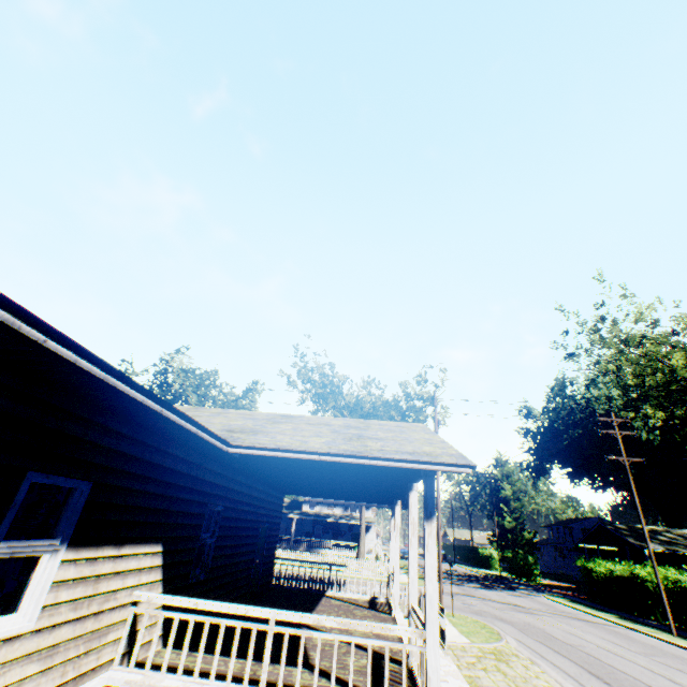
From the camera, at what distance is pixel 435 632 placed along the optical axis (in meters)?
5.23

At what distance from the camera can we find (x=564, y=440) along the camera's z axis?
59.8m

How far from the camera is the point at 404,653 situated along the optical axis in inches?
205

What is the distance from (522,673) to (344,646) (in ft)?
21.7

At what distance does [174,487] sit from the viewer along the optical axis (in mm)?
6793

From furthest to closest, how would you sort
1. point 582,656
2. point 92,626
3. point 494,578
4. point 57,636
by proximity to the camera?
point 494,578 → point 582,656 → point 92,626 → point 57,636

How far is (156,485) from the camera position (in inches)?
244

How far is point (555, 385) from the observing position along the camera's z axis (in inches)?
2781

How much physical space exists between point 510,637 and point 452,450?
535 inches

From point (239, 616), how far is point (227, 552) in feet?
5.49

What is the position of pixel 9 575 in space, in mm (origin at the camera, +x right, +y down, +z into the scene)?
(-5780, 4017, 5938)

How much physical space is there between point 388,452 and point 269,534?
987 centimetres

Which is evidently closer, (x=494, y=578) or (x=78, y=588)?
(x=78, y=588)

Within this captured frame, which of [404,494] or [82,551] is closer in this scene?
[82,551]

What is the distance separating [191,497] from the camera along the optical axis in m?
7.47

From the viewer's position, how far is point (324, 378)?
34031 mm

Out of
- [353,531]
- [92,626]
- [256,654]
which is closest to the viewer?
[92,626]

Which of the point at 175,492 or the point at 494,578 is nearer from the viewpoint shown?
the point at 175,492

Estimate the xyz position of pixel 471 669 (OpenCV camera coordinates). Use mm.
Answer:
(3819, 9699, 10227)

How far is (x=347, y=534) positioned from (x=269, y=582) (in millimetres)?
36207

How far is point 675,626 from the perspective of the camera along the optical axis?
19938mm

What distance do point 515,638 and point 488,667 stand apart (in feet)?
17.9

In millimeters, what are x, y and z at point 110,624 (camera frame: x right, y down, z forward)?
(-3571, 4293, 5254)
